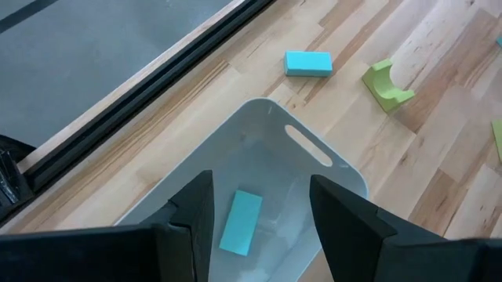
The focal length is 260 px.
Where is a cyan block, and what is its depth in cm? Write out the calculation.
Pixel: (238, 223)
Endpoints: (232, 252), (250, 192)
Size in pixels = sqrt((250 - 232)**2 + (252 - 192)**2) = 63 px
Real size ~ 6.2 cm
Depth = focal length * real size / size in pixels = 260 * 6.2 / 63 = 25.6 cm
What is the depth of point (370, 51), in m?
0.37
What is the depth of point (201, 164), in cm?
25.8
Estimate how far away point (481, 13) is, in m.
0.42
